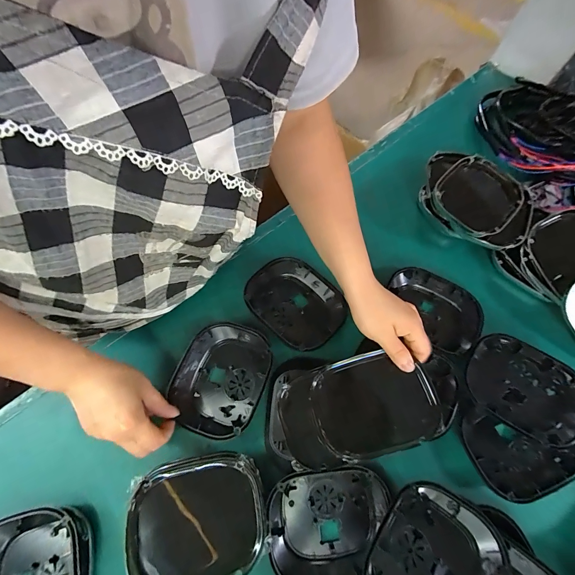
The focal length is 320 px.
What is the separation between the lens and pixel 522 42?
668 millimetres

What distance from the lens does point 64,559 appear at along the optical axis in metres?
0.333

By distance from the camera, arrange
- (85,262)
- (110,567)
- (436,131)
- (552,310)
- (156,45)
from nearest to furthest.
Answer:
(156,45)
(85,262)
(110,567)
(552,310)
(436,131)

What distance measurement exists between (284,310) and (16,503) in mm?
398

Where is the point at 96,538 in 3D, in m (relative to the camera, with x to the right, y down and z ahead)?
(-0.217, 0.286, 0.347)

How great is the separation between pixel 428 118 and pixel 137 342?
71.5cm

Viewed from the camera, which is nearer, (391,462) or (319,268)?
(391,462)

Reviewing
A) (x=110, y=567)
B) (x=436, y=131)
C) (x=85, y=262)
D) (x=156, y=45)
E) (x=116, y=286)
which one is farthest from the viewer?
(x=436, y=131)

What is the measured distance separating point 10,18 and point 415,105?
144.6 cm

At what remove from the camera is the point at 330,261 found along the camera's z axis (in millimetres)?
381

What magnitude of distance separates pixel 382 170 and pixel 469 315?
16.15 inches

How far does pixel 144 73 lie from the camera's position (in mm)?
172

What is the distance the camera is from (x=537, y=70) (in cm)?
65.7

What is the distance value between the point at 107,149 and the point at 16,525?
16.14 inches

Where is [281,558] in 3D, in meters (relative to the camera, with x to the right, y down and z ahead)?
(-0.007, 0.304, 0.342)

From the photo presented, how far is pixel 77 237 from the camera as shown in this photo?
23.5 cm

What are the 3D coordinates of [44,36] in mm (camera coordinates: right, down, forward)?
(-106, -109, 141)

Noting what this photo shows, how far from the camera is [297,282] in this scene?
18.94 inches

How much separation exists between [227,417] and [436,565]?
27.3cm

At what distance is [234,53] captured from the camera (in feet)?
0.727

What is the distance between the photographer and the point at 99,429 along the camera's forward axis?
12.72 inches

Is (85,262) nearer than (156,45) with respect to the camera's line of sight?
No

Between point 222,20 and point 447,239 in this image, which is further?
point 447,239
